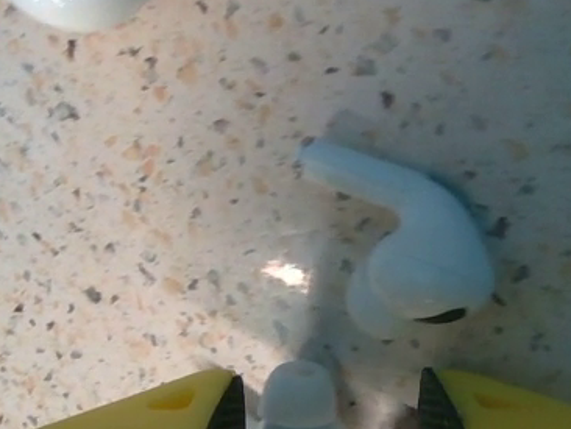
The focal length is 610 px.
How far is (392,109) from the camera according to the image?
86 millimetres

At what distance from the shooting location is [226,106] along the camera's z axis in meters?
0.099

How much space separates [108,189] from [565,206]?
3.11 inches

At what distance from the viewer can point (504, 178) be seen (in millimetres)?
82

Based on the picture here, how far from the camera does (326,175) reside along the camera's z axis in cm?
8.6

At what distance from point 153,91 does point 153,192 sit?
0.060 ft

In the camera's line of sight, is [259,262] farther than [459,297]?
Yes

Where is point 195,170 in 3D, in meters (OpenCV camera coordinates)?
(-0.015, -0.008, 0.105)

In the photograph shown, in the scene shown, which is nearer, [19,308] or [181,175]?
[181,175]

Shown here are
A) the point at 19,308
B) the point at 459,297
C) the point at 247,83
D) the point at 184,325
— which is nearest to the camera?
the point at 459,297

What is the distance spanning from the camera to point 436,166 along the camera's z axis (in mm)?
86

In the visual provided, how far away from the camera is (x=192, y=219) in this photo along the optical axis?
10.8 centimetres

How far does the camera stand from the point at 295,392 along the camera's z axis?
0.098 meters

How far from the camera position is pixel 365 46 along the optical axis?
85mm

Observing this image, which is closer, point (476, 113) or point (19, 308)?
point (476, 113)

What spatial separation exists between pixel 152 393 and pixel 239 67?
4.9 cm

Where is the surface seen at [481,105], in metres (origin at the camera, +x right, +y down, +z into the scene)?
(0.027, -0.015, 0.081)

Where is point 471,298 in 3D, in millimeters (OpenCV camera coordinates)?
(23, 11, 76)

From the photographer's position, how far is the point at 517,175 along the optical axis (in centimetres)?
8.1

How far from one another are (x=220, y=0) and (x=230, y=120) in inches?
0.74

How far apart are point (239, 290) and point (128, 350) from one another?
1.24 inches

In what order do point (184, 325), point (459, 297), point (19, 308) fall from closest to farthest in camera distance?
1. point (459, 297)
2. point (184, 325)
3. point (19, 308)

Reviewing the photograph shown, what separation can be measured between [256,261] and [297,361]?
1.9 cm
